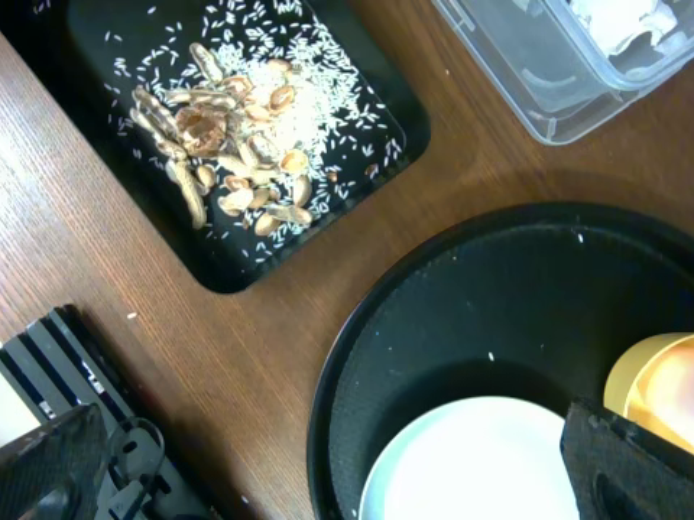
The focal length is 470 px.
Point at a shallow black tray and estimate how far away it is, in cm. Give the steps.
Location: (545, 283)
Opposite edges: (474, 220), (542, 404)
Size in pixels = sqrt((542 - 474)^2 + (404 - 220)^2) = 196 px
Real size ≈ 15.3 cm
Depth = focal length * real size / size in pixels = 470 * 15.3 / 196 = 36.7 cm
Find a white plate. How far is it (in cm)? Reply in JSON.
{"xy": [472, 462], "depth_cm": 35.7}
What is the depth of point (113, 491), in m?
0.328
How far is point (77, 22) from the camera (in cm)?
33.8
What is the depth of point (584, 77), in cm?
33.6
